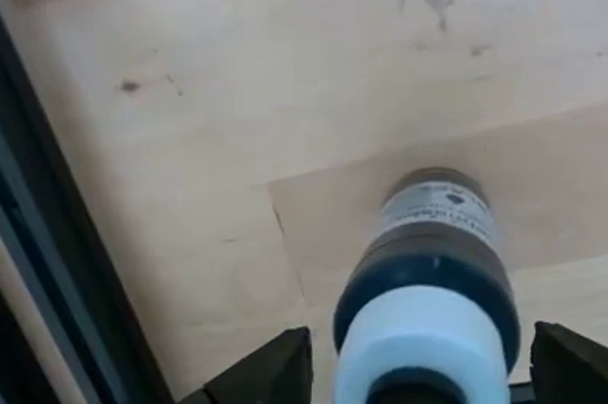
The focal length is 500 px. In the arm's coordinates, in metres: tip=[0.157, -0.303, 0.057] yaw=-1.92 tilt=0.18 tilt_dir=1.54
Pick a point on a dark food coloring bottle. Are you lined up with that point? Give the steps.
Dark food coloring bottle: at (428, 298)
Spot straight below the gripper: (417, 337)
Offset right in the image: about 0.003 m
Offset up in the image: about 0.018 m
Image right, in the arm's axes = (cos(yaw), sin(yaw)) = (cos(-1.92), sin(-1.92)) = (-0.342, -0.940)
Image up, in the arm's axes = (-sin(yaw), cos(yaw)) = (0.940, -0.342)
Move = offset right * image right + offset up * image up = 0.003 * (-0.342, -0.940) + 0.018 * (0.940, -0.342) = (0.016, -0.009) m
Goal = tip + move = (0.157, -0.303) + (0.016, -0.009) = (0.173, -0.312) m
Distance to move = sqrt(0.016^2 + (-0.009)^2) = 0.018 m
Lined up (within 0.02 m)? 0.018 < 0.02, so yes
